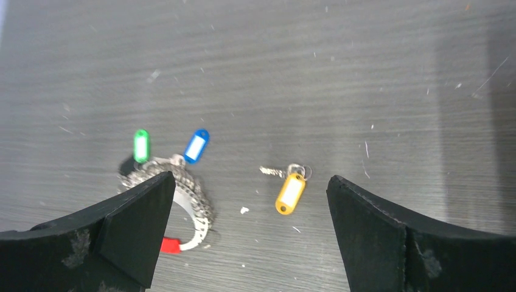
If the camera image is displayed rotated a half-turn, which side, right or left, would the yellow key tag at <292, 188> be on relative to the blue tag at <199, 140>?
left
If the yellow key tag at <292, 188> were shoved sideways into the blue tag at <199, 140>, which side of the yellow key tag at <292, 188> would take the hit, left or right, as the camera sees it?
left
